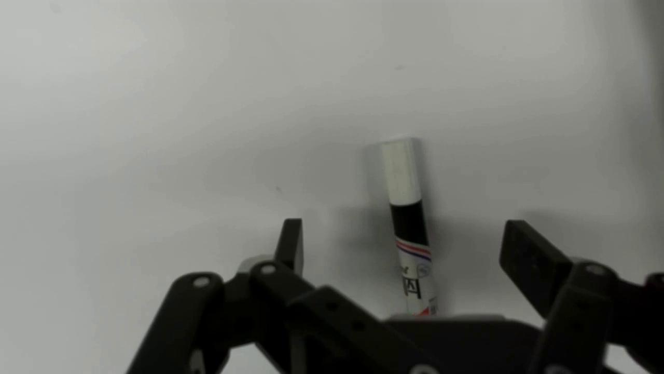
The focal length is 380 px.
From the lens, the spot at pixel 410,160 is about 0.18 metres away.
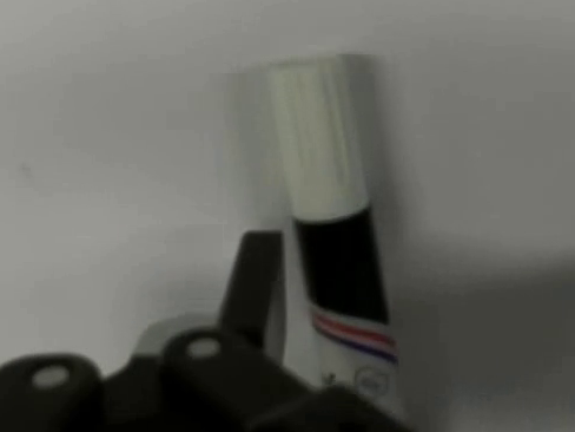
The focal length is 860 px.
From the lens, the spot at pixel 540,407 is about 0.19 metres away.
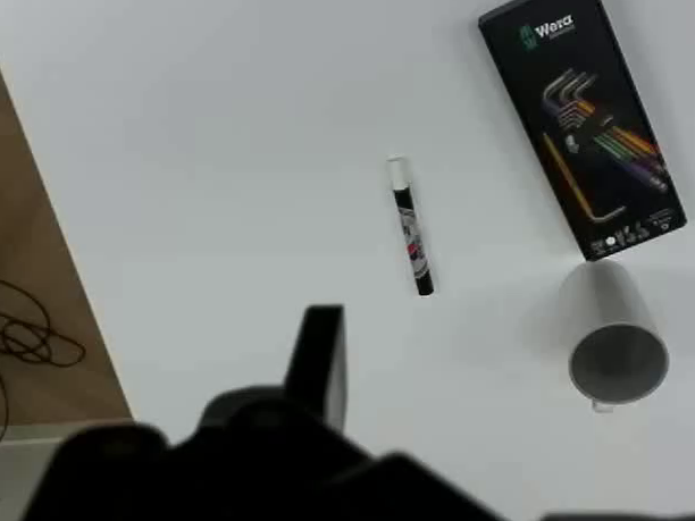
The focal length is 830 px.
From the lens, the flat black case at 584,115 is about 0.69 metres away.
